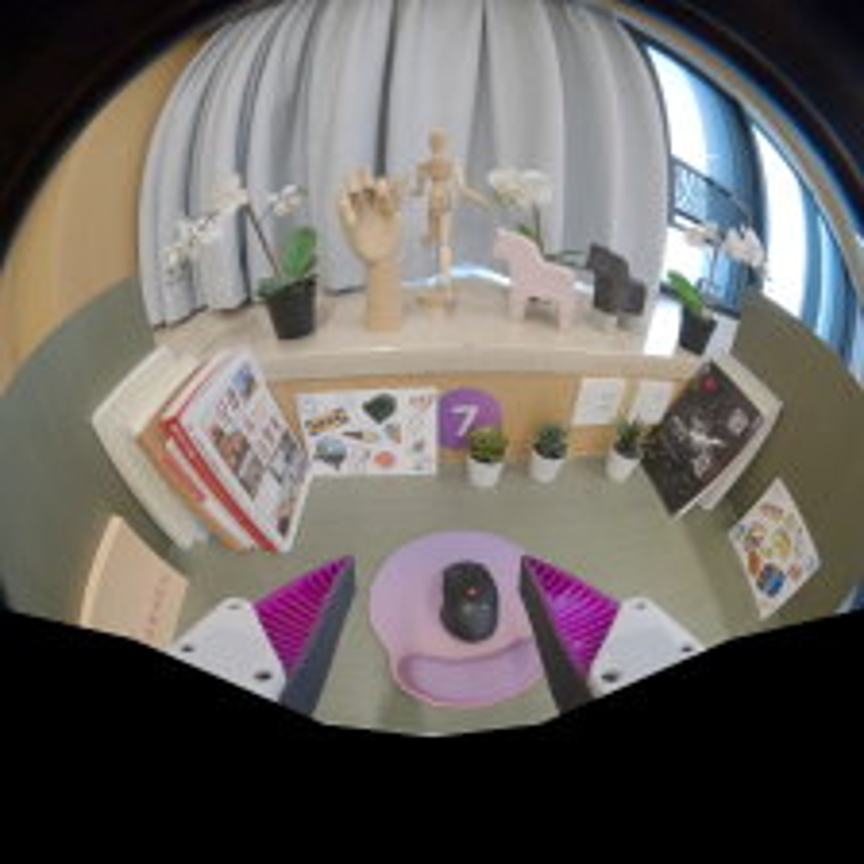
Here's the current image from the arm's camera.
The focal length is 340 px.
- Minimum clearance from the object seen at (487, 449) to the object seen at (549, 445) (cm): 4
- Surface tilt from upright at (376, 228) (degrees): 4
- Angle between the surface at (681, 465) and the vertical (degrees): 27
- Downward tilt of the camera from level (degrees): 39
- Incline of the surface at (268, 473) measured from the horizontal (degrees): 77
